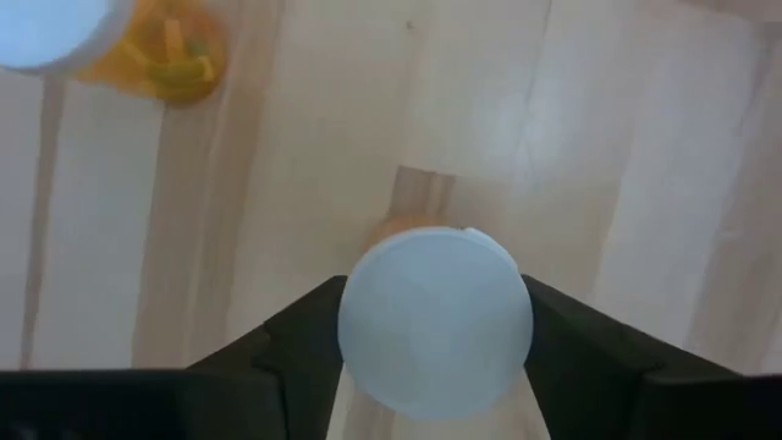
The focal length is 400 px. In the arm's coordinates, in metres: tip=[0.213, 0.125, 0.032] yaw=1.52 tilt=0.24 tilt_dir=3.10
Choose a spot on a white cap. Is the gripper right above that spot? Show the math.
White cap: at (435, 331)
Spot straight below the gripper: (430, 289)
Error right in the image ≈ -0.001 m
Error up in the image ≈ -0.004 m
Image right, in the arm's axes = (cos(yaw), sin(yaw)) = (cos(1.52), sin(1.52)) = (0.051, 0.999)
Image up, in the arm's axes = (-sin(yaw), cos(yaw)) = (-0.999, 0.051)
Move = error right × image right + error up × image up = -0.001 × (0.051, 0.999) + (-0.004) × (-0.999, 0.051) = (0.004, -0.001) m
New position = tip + move = (0.213, 0.125) + (0.004, -0.001) = (0.217, 0.124) m
Length of the move = √(0.004² + (-0.001)²) = 0.004 m
Lined up (within 0.02 m)? 0.004 < 0.02, so yes
